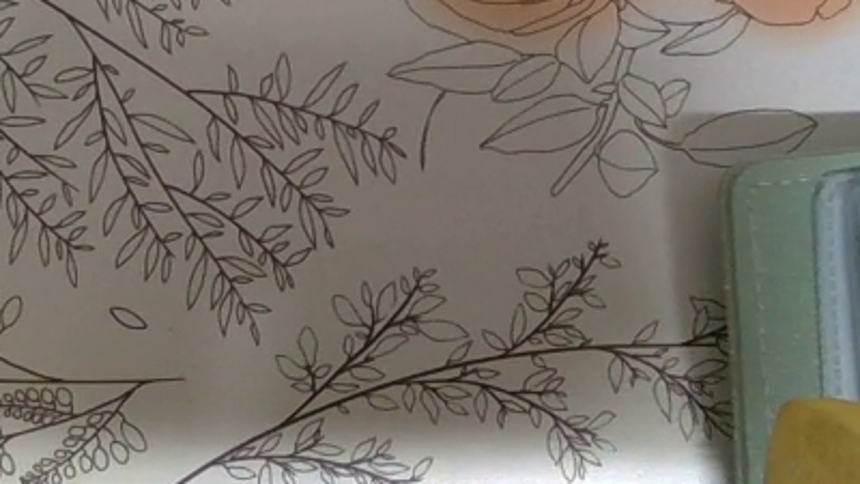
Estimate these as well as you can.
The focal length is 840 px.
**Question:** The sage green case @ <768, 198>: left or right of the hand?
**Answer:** Right

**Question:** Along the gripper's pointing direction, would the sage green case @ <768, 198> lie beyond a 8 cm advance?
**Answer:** No

